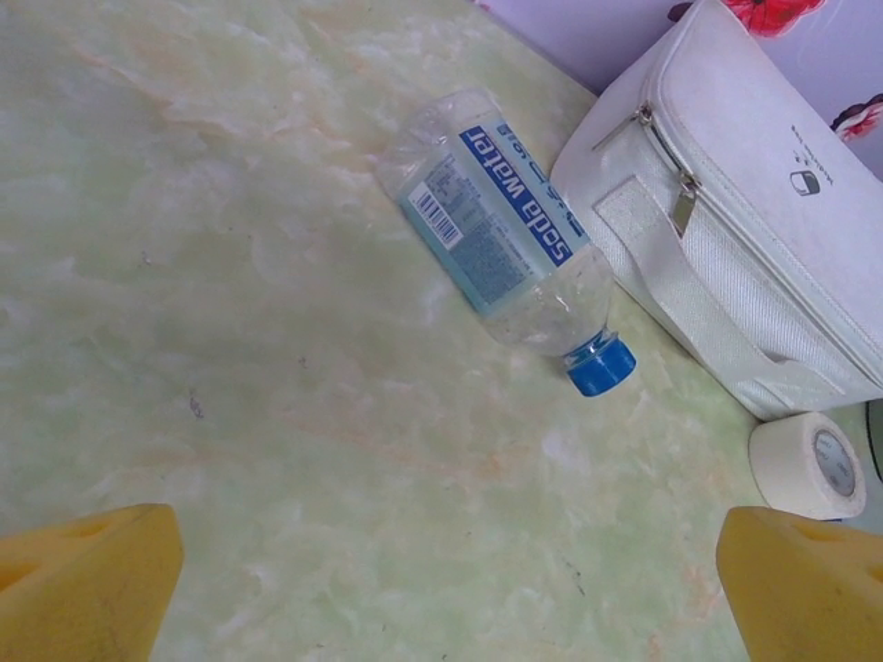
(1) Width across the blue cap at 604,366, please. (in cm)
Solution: 2.0 centimetres
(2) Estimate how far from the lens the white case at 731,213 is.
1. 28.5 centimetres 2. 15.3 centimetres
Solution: 1
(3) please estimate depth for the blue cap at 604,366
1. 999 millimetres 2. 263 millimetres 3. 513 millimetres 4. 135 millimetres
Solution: 2
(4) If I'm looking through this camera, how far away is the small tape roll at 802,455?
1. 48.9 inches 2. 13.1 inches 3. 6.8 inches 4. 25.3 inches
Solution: 2
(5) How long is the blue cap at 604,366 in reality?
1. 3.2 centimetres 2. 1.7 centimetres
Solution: 1
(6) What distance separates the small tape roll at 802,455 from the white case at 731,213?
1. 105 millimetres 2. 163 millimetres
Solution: 2
